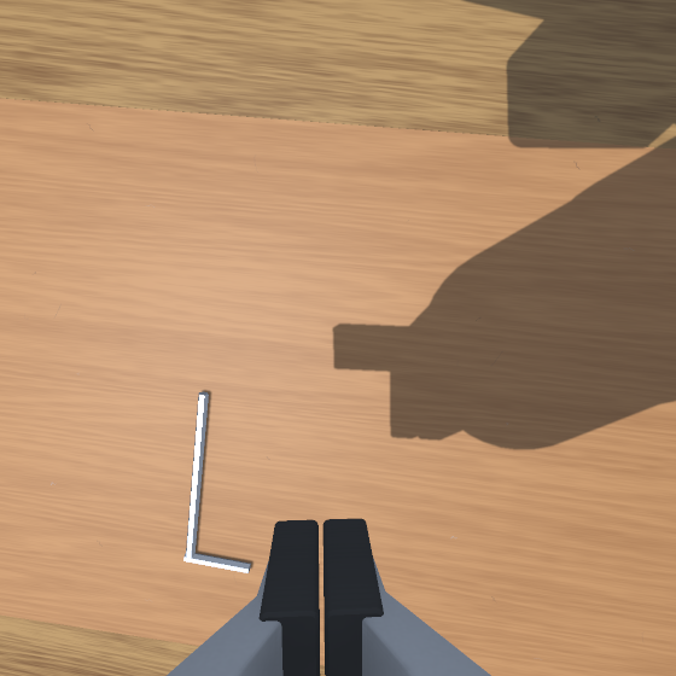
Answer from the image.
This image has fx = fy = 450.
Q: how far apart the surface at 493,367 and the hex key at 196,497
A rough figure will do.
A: About 12 centimeters
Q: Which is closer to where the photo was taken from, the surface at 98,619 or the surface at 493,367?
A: The surface at 493,367
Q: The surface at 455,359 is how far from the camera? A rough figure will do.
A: About 15 centimeters
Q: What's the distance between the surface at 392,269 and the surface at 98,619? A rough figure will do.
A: About 19 centimeters
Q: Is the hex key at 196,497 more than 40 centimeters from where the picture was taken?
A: No
